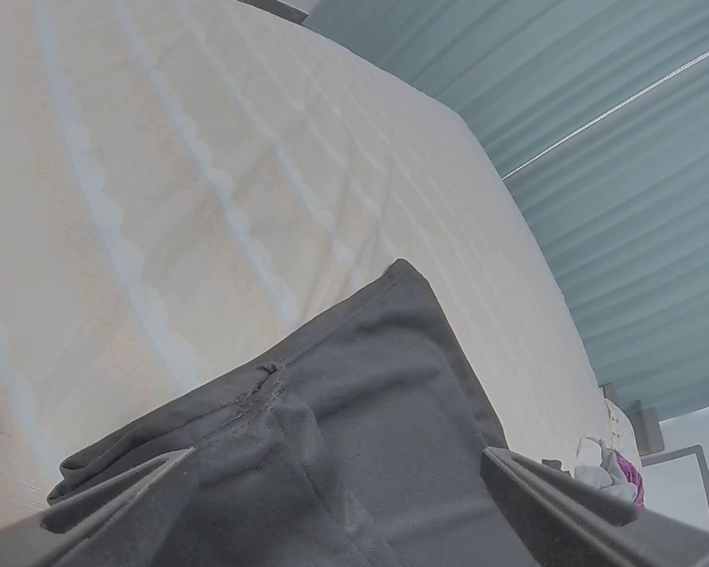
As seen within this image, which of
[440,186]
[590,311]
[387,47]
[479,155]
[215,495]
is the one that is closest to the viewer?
[215,495]

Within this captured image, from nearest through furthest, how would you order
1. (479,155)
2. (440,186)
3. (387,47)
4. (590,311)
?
1. (440,186)
2. (479,155)
3. (590,311)
4. (387,47)

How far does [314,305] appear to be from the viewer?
210mm

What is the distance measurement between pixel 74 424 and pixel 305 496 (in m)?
0.116

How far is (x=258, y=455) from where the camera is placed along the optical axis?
126mm

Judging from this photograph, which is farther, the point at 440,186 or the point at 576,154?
the point at 576,154

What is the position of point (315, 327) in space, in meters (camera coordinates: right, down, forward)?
(-0.025, 0.028, 0.196)

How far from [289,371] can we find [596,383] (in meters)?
1.525

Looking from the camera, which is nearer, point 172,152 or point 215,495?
point 215,495

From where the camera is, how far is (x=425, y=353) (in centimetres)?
26.4

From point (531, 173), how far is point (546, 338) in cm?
107.5

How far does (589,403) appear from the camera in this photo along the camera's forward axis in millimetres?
825

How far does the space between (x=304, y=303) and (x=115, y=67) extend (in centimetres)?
23.4

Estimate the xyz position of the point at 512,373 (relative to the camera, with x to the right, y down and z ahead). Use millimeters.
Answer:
(234, 129, 412)

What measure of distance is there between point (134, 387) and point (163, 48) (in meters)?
0.286

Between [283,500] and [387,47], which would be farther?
[387,47]

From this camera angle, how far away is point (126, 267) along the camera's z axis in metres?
0.132

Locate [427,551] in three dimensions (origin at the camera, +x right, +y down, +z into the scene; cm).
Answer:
(5.5, 19.0, 17.0)

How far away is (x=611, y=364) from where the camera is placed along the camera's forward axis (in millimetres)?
1390

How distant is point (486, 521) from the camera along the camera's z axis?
0.230 metres

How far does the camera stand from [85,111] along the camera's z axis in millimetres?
140

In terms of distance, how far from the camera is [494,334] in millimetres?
414

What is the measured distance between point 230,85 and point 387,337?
27.1cm
